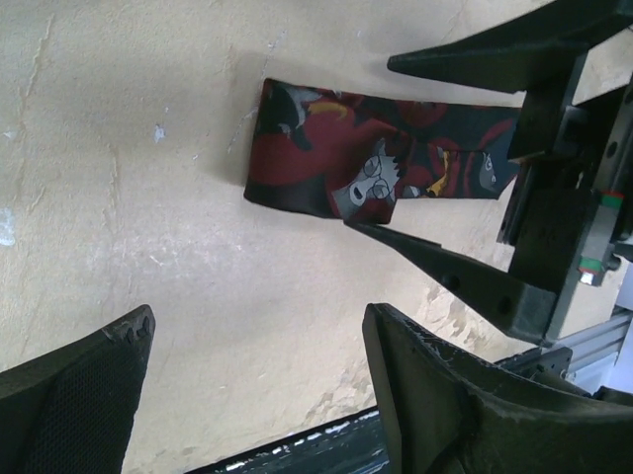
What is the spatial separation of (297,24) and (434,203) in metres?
0.181

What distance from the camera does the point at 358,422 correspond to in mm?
377

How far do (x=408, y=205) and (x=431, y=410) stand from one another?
25.1 centimetres

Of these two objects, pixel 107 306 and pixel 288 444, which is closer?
pixel 107 306

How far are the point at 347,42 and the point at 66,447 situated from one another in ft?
0.820

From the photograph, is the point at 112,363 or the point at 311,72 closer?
the point at 112,363

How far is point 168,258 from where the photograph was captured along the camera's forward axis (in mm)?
232

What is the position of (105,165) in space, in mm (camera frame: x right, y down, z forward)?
(-102, -35, 199)

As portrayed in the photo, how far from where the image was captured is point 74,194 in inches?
7.67

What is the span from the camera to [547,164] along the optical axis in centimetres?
21.7

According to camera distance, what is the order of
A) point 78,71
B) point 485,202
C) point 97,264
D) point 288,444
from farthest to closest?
point 485,202 > point 288,444 > point 97,264 > point 78,71

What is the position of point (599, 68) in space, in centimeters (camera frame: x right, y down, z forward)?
(28.2, -16.8, 44.1)

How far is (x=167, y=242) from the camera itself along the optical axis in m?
0.228

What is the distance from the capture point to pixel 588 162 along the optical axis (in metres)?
0.189

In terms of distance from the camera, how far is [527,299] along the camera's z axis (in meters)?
0.159

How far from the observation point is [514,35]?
194 mm

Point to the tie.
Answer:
[328,157]

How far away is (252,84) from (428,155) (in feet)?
0.477
